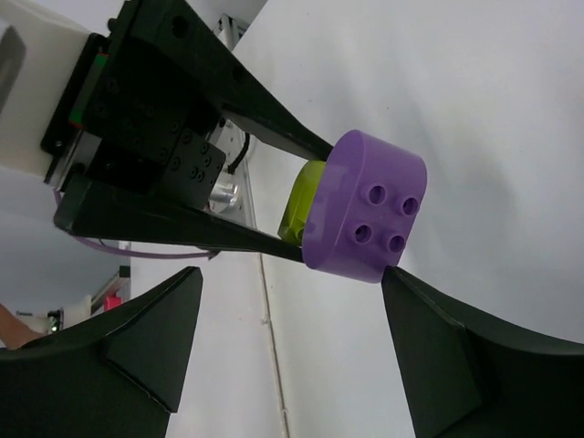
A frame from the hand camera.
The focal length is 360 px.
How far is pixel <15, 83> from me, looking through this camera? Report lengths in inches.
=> 4.6
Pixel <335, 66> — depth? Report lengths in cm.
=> 41.3
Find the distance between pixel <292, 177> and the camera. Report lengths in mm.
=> 445
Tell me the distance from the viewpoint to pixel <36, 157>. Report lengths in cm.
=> 13.3
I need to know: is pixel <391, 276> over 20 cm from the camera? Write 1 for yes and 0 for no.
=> 0
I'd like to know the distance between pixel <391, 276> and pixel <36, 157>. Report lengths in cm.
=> 14.1
